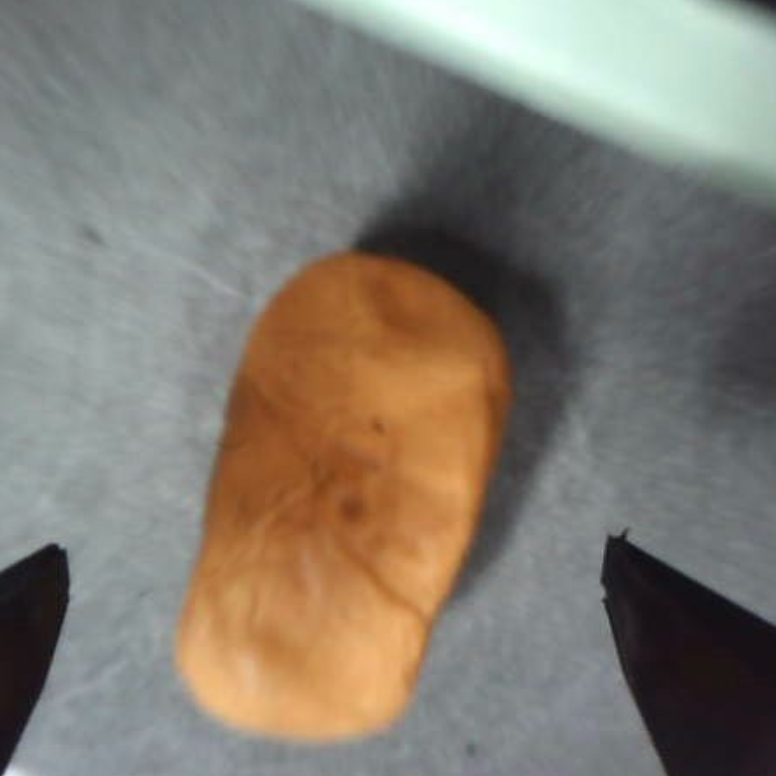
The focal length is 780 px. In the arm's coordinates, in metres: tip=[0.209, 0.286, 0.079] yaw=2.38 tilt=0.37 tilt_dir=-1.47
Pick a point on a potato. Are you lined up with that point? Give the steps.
Potato: pixel (344, 492)
Going straight down, the gripper lands at: (351, 555)
Error right in the picture ≈ -0.003 m
Error up in the picture ≈ 0.010 m
Picture right, in the arm's axes = (cos(yaw), sin(yaw)) = (cos(2.38), sin(2.38)) = (-0.724, 0.690)
Picture up, in the arm's axes = (-sin(yaw), cos(yaw)) = (-0.690, -0.724)
Move = error right × picture right + error up × picture up = -0.003 × (-0.724, 0.690) + 0.010 × (-0.690, -0.724) = (-0.005, -0.009) m
Target = tip + move = (0.209, 0.286) + (-0.005, -0.009) = (0.204, 0.277) m
Distance to move = √((-0.005)² + (-0.009)²) = 0.010 m
Lined up (within 0.02 m)? 0.010 < 0.02, so yes
